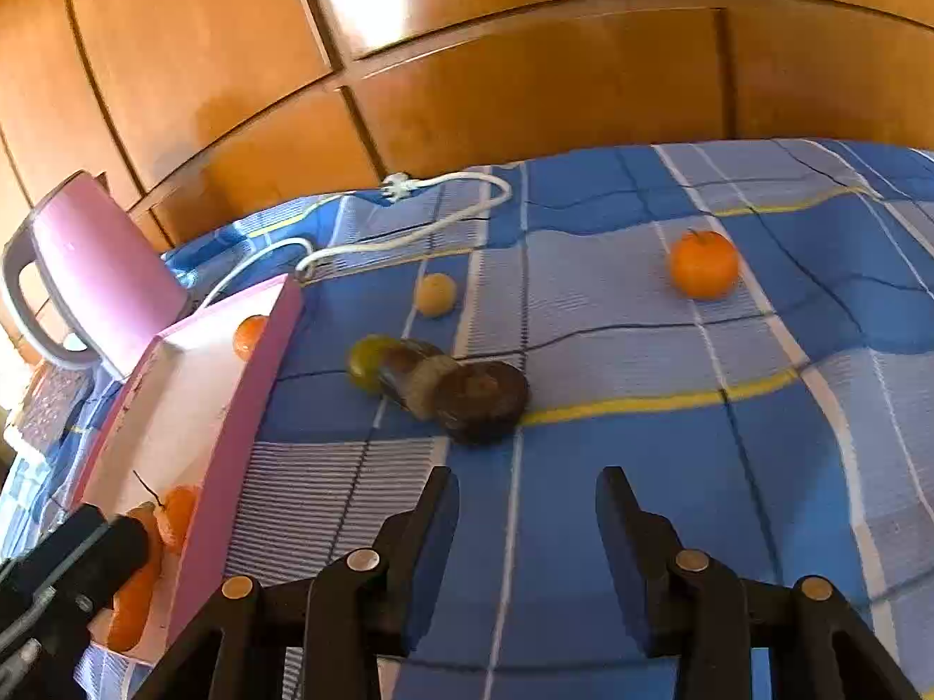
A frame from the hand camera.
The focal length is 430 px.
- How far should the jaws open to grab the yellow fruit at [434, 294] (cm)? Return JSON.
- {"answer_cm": 2.8}
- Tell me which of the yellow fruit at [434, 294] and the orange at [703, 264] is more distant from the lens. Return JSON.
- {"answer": "yellow fruit"}
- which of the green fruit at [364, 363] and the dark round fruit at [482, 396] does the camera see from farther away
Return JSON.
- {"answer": "green fruit"}
